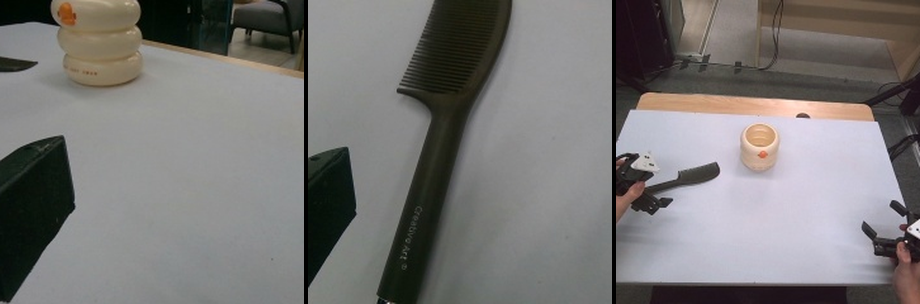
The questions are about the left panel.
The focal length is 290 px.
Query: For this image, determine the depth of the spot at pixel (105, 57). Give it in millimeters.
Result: Roughly 348 mm
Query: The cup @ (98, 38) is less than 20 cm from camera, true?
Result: No
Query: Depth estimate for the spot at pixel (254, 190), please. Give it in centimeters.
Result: Roughly 19.8 cm
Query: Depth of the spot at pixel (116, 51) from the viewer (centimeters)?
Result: Roughly 34.7 cm
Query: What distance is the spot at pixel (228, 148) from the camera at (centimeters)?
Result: Roughly 24.5 cm
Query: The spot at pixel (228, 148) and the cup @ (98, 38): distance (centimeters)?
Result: Roughly 20.0 cm
